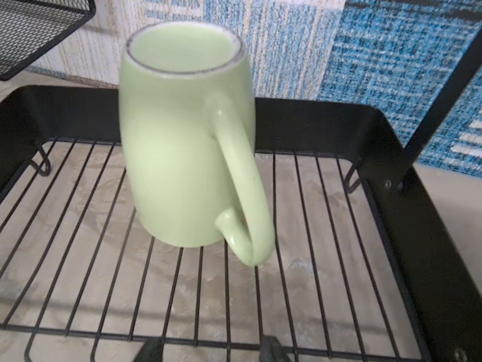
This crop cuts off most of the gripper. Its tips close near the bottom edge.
* **the pale green mug at (182,144) lateral offset from jaws:** left: 15 millimeters
* **Vertical direction from the gripper's centerline to the pale green mug at (182,144) in wrist view:** up
